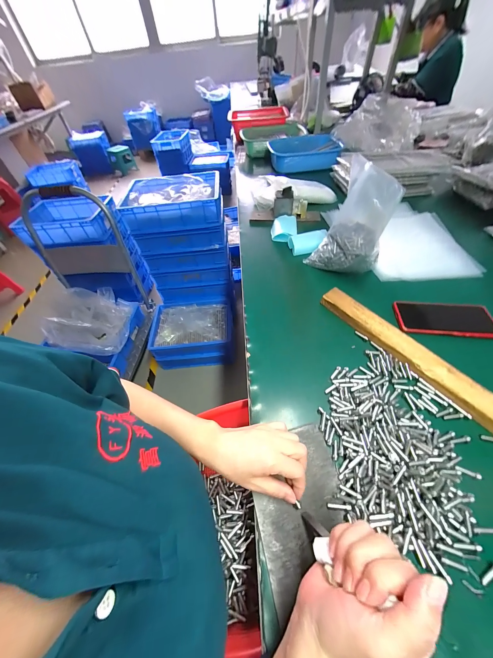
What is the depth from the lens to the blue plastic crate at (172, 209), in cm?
104.1
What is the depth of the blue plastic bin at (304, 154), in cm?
97.2
